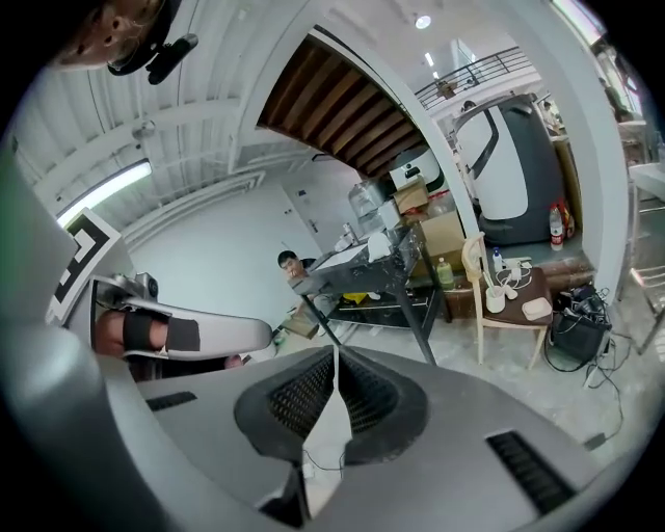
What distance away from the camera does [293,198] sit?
3151 millimetres

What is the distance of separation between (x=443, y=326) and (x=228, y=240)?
316.2 cm

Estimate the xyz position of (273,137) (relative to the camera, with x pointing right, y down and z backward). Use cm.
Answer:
(-94.1, -192.1, -184.9)

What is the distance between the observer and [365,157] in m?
2.419

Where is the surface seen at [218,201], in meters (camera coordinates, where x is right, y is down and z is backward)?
(-2.128, -1.181, -2.305)

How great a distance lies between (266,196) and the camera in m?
2.824

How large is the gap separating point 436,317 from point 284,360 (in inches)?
56.37

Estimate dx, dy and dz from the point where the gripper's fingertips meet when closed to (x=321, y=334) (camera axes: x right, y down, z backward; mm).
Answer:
(-195, 828, -1839)

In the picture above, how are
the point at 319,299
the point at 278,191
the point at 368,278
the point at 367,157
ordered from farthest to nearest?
the point at 278,191 > the point at 367,157 > the point at 319,299 > the point at 368,278

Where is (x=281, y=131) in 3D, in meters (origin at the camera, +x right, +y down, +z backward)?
(-0.758, -1.833, -1.665)

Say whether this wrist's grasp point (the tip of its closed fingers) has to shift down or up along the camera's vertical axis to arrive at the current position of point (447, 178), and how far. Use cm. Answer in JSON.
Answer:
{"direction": "up", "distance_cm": 60.5}

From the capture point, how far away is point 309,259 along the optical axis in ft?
5.393

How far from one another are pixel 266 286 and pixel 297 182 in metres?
2.370

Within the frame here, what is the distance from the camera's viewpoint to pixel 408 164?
1394 mm

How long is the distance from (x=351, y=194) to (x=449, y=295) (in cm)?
176.2

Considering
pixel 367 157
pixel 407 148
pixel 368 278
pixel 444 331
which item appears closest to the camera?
pixel 368 278

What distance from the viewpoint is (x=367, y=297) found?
4.545 ft

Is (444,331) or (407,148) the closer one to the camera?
(444,331)

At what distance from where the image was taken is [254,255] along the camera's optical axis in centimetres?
260.3

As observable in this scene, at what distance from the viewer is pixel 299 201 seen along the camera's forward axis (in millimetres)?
3224

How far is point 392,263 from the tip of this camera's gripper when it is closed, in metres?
0.522

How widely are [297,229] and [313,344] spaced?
2234 mm

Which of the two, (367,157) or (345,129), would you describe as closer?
(345,129)

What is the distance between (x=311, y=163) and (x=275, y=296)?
326.3 cm

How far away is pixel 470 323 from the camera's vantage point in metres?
0.916

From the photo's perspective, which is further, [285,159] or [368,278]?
[285,159]

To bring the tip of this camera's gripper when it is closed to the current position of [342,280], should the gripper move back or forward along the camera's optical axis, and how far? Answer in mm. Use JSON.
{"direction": "forward", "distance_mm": 706}
